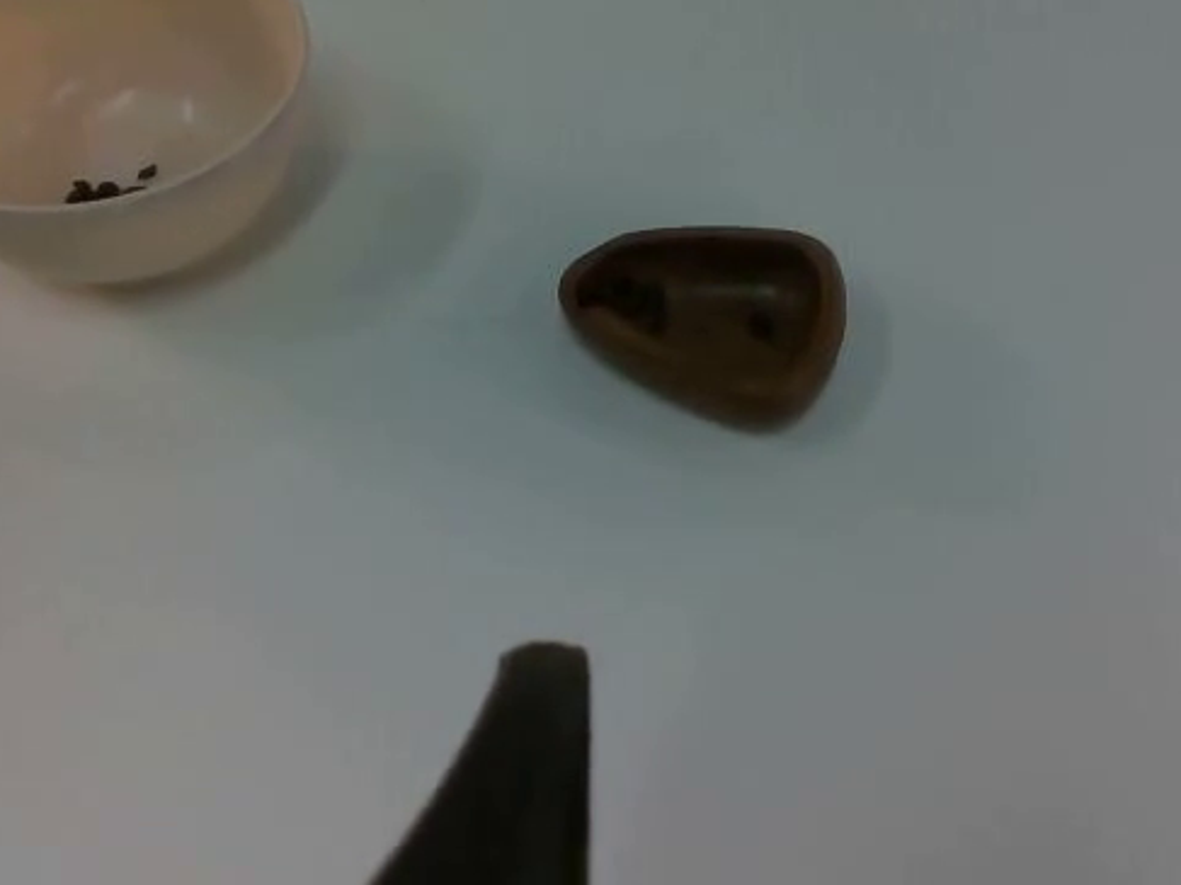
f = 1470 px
Can the hand, opened 0.029 m, get around the cup?
[A] No
[B] Yes
A

Can you estimate how long the cup is?
[A] 0.090 m
[B] 0.192 m
A

Any idea how far the bowl at (88, 100) is from the cup at (709, 321)?
[A] 0.487 m
[B] 0.252 m
B

depth from camera for the bowl
[A] 0.324 m
[B] 0.561 m
B

the depth at the cup?
[A] 0.496 m
[B] 2.060 m
[C] 1.010 m
A

